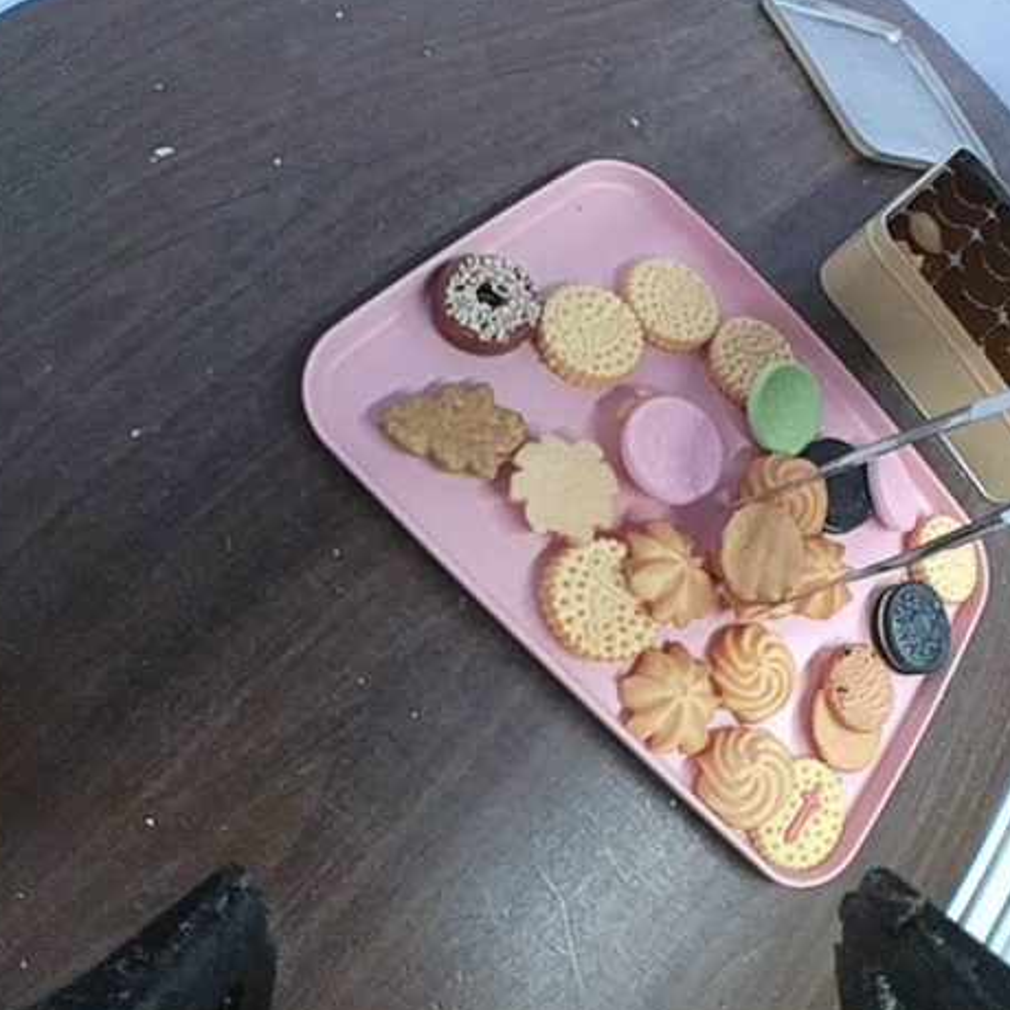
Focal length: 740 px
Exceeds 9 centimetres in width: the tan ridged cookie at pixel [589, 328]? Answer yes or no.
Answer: no
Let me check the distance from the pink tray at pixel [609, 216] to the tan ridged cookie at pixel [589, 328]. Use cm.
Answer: approximately 7.8 centimetres
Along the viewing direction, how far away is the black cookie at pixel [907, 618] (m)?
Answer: approximately 0.324 metres
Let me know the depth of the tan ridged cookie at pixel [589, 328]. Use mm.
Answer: approximately 306 millimetres
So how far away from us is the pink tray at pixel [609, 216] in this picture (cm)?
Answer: approximately 34.1 centimetres
